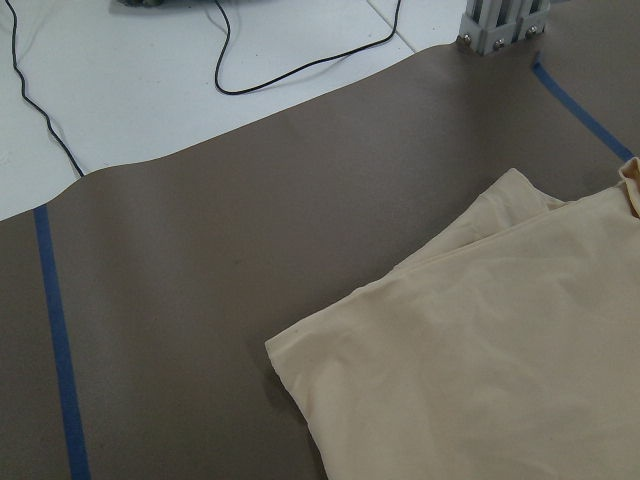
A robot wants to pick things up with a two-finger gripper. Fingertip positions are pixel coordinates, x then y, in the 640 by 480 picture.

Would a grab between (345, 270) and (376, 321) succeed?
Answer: Yes

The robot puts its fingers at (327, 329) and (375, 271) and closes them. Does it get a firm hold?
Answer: No

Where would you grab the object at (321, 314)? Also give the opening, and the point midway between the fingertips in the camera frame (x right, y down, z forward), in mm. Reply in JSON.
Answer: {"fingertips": [[342, 282], [365, 315]], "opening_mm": 26, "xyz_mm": [20, 34, 285]}

